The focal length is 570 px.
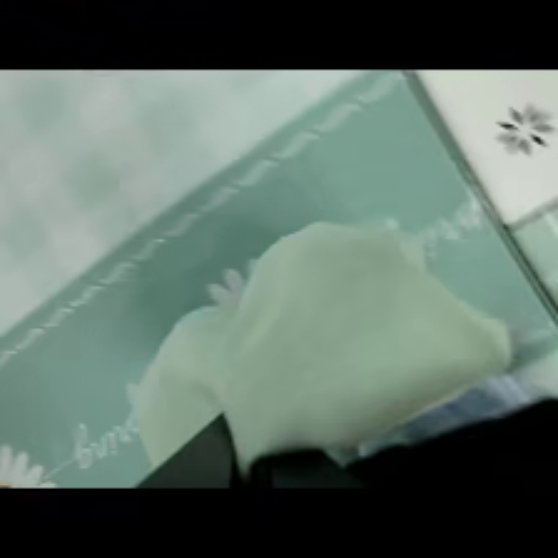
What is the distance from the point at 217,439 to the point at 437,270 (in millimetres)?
321

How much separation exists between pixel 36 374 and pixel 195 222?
207 millimetres

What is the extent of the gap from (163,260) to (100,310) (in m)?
0.074

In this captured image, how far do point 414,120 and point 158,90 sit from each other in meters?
0.204

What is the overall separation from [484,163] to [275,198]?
0.514ft

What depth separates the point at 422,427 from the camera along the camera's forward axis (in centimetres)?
45.5

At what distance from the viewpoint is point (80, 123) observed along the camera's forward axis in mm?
484

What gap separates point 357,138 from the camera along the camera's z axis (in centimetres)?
43.4

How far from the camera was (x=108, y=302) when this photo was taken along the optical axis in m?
0.499

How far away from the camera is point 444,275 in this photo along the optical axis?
1.422 ft

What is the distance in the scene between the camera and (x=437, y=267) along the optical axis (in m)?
0.434

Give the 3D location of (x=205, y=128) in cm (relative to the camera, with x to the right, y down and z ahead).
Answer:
(-2.9, -14.7, 46.0)

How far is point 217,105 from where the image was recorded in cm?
45.5

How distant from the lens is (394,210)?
1.426ft

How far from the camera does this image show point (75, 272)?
19.76 inches

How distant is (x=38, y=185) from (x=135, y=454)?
0.253 metres

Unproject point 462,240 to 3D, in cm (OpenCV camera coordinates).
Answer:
(16.5, -5.3, 42.7)

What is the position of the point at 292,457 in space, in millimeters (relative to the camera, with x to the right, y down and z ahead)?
(13, 38, 149)
